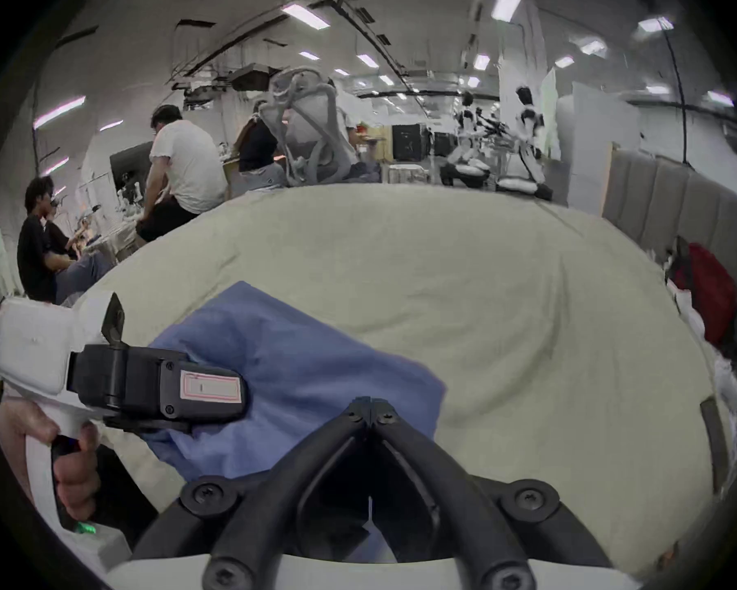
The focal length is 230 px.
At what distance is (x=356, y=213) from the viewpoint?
600mm

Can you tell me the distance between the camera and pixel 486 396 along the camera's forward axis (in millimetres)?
173

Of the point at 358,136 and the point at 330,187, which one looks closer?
the point at 330,187

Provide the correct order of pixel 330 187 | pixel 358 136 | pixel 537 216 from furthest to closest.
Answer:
pixel 358 136 → pixel 330 187 → pixel 537 216

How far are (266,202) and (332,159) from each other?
1.731ft

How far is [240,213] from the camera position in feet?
2.620

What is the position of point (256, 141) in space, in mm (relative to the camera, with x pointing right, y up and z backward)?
(-811, 1106, -1316)

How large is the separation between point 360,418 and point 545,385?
0.195 m

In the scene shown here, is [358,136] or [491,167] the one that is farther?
[491,167]

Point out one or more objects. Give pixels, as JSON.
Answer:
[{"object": "shirt", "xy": [305, 378]}]

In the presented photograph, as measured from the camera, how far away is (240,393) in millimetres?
158

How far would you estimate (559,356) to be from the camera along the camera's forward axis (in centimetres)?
19.1

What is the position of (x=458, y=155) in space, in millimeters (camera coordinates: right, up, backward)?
(1359, 2128, -2968)

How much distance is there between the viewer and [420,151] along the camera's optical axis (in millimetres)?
5815

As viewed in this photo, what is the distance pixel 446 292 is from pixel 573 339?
0.586 feet

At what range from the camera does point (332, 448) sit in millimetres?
68

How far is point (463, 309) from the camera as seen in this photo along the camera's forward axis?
26.6 cm

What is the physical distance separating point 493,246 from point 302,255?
0.361 meters
